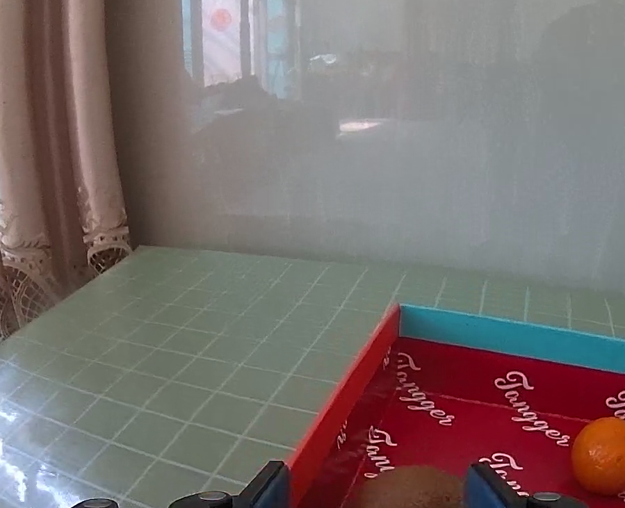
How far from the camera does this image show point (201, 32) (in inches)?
20.90

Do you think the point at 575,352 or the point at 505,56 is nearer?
the point at 575,352

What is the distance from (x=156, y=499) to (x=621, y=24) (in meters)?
0.493

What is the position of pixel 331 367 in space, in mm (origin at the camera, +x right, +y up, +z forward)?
(12, -74, 332)

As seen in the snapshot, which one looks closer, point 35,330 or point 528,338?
point 528,338

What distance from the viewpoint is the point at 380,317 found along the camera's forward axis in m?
0.393

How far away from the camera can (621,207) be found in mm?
415

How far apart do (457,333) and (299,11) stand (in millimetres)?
368

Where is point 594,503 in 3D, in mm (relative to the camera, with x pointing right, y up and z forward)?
(133, -115, 199)

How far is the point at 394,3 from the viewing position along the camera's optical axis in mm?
446

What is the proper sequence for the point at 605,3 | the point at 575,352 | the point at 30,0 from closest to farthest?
the point at 575,352 → the point at 605,3 → the point at 30,0

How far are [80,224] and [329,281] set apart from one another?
330 mm

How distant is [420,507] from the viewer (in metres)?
0.152

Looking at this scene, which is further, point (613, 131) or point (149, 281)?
point (149, 281)

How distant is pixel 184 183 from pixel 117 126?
127 mm

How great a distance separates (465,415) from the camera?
0.274 metres

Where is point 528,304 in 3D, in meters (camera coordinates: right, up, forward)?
(0.177, -0.038, 0.399)

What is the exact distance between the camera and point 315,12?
47.8 centimetres

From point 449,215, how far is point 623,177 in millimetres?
171

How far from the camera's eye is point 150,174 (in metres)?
0.613

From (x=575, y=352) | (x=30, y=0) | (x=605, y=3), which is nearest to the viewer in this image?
(x=575, y=352)

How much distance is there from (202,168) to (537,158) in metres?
0.355

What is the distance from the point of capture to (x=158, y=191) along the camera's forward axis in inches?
24.18
